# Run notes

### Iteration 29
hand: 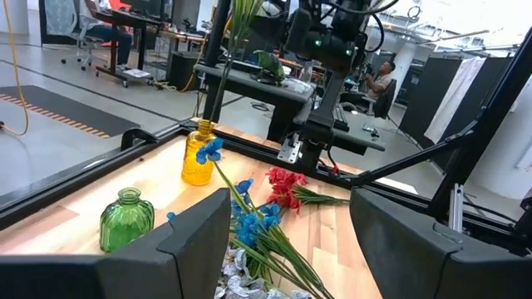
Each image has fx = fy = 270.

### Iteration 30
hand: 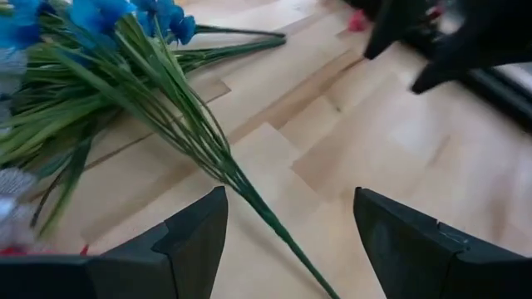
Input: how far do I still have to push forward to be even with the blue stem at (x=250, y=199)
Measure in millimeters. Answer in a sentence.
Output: Ignoring sideways offset, the blue stem at (x=250, y=199) is ahead of the fingertips along the gripper's pointing direction by 49 millimeters.

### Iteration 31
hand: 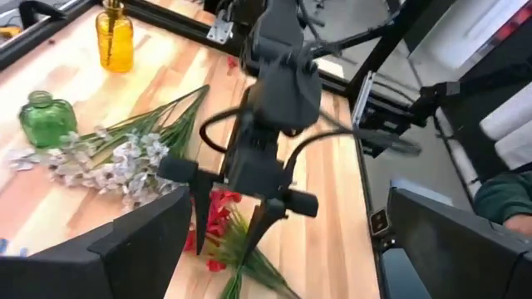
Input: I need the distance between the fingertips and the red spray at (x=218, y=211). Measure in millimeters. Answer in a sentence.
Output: The distance separating the red spray at (x=218, y=211) from the fingertips is 327 millimeters.
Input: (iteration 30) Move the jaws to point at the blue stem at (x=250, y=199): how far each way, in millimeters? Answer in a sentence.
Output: For the TCP to aim directly at the blue stem at (x=250, y=199), the required in-plane correction is 21 millimeters to the left and 29 millimeters down.
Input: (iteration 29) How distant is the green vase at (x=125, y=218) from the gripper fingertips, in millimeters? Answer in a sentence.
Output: The gap between the jaw tips and the green vase at (x=125, y=218) is about 313 millimeters.
